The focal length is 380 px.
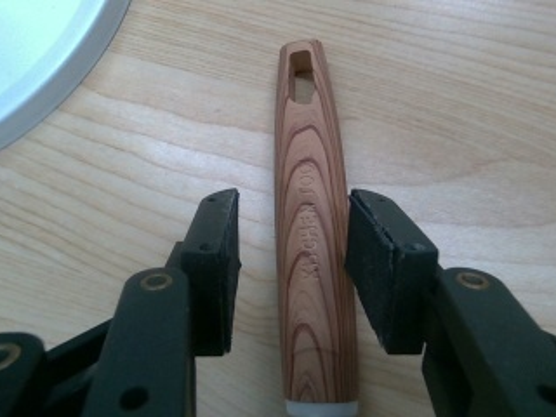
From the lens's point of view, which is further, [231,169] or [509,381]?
[231,169]

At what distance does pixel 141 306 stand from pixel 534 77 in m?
0.153

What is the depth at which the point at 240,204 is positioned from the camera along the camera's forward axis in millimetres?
135

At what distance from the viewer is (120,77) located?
0.152 m

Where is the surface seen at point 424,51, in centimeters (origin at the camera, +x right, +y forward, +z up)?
(5.6, 14.4, 6.0)

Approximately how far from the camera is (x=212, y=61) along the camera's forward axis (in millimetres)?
150

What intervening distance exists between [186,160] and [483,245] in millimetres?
108

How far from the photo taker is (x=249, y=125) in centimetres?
14.2

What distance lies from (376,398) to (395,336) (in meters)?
0.053

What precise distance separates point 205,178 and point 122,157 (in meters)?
0.034

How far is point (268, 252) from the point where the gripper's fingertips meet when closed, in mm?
22

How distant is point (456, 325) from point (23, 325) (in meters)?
0.139

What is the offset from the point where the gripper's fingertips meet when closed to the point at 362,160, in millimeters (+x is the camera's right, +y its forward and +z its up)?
(23, 23, 23)

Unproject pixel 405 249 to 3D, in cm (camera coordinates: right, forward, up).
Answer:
(2.4, 7.1, -0.8)

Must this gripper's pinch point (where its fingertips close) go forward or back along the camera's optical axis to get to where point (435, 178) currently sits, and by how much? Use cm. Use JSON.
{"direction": "forward", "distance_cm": 1.9}

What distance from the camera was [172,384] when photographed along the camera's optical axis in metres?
0.048

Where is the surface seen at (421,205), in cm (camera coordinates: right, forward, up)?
(4.9, 13.0, 0.1)

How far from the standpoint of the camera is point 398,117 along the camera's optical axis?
13.8 cm

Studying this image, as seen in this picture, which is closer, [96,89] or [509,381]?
[509,381]

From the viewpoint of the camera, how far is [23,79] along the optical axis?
0.144 meters

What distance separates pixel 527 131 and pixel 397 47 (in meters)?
0.056

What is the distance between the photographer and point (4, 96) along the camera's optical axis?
0.143 meters

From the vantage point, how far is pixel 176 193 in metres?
0.138

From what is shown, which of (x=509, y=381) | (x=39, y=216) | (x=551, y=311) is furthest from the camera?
(x=39, y=216)

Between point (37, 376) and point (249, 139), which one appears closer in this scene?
point (37, 376)

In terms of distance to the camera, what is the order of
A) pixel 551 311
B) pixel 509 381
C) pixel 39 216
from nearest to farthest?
pixel 509 381 → pixel 551 311 → pixel 39 216

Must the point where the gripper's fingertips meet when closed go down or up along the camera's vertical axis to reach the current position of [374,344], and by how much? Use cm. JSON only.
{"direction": "down", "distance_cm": 3.7}
